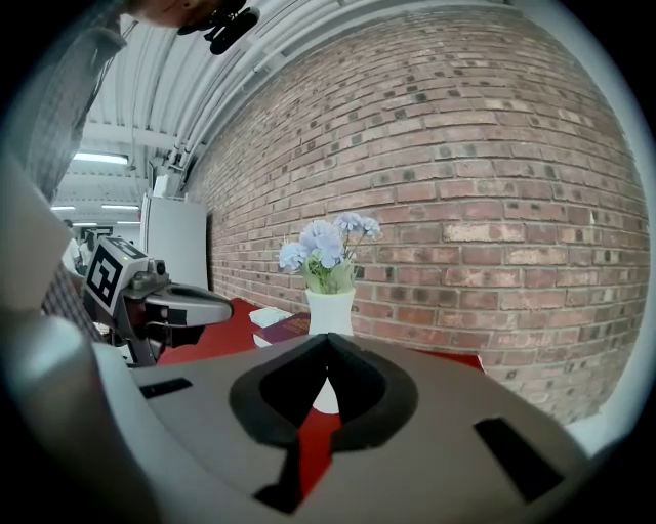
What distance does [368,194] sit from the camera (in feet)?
1.502

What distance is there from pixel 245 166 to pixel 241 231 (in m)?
0.446

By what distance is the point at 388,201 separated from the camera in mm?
425

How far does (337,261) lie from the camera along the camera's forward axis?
0.212 metres

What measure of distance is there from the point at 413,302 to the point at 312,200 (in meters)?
0.503

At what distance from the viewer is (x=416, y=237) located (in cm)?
39.2

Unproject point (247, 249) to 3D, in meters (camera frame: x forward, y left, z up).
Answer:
(0.858, 0.474, 0.066)

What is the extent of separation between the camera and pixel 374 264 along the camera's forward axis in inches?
18.26

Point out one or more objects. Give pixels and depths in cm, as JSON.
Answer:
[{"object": "flowers", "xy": [326, 245], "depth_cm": 20.7}]

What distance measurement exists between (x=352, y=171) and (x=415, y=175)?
0.208 m

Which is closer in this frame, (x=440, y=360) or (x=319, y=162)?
(x=440, y=360)

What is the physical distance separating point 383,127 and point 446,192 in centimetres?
30.2

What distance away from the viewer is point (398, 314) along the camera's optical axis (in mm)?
429

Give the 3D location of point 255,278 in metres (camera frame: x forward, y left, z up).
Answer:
(0.826, 0.405, -0.105)

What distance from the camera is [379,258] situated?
0.454 m

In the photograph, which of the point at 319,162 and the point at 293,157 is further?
the point at 293,157

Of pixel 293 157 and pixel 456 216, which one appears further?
pixel 293 157

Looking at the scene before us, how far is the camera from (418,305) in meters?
0.395
